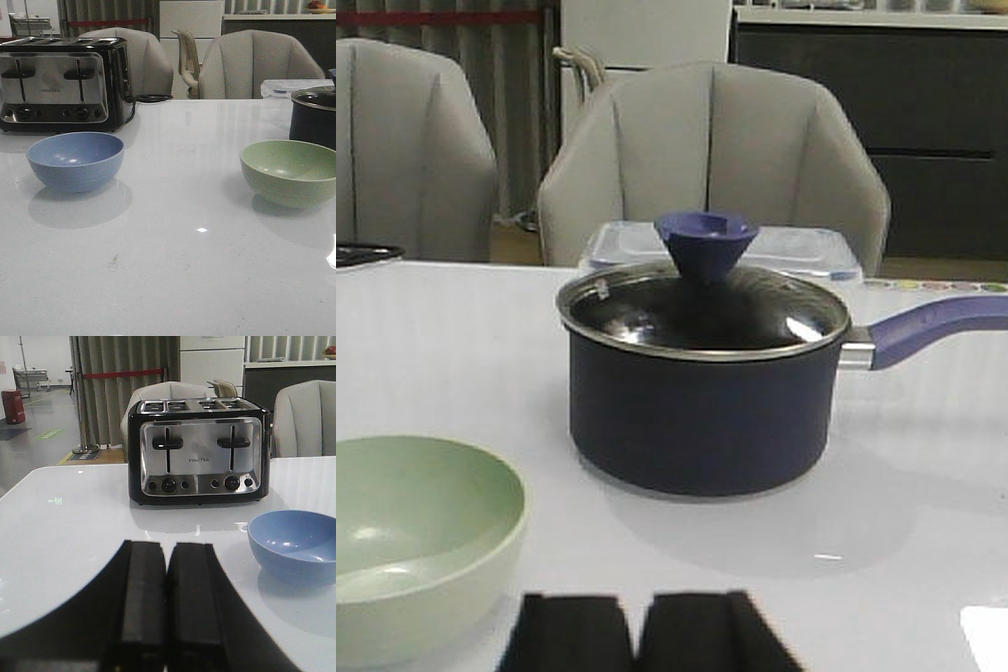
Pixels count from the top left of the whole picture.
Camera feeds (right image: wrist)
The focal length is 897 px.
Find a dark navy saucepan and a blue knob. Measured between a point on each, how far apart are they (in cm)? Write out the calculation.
Dark navy saucepan: at (707, 411), depth ≈ 47.2 cm
Blue knob: at (707, 235), depth ≈ 49.8 cm
Offset in the image plane ≈ 9.8 cm
Depth offset = 49.8 − 47.2 = 2.6 cm
Distance = √(offset in the image plane² + depth offset²) = √(9.8² + 2.6²) = 10.1 cm
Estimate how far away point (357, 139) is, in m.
1.546
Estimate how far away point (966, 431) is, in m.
0.594
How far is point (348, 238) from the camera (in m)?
1.591
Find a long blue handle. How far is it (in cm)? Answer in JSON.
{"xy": [1006, 318], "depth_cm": 50.6}
